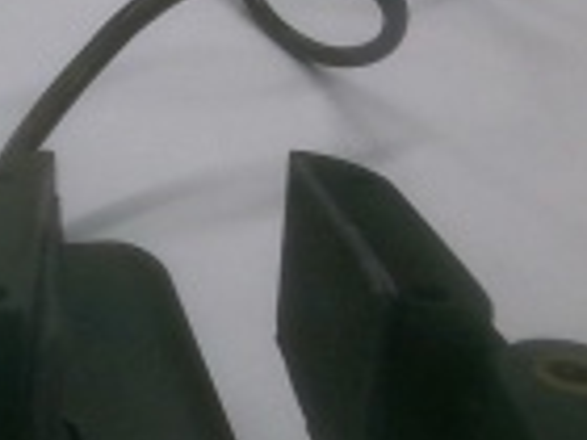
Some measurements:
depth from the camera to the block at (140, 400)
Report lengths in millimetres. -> Approximately 137 mm
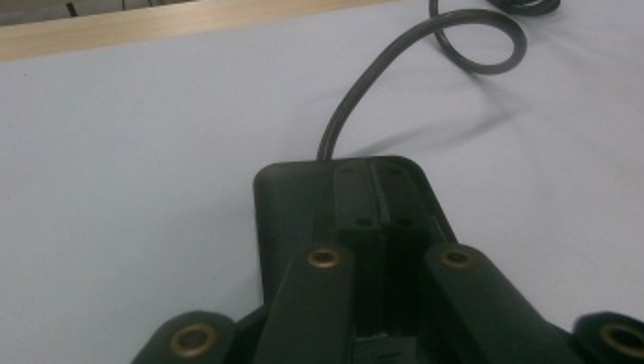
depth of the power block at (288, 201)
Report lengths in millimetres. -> Approximately 109 mm
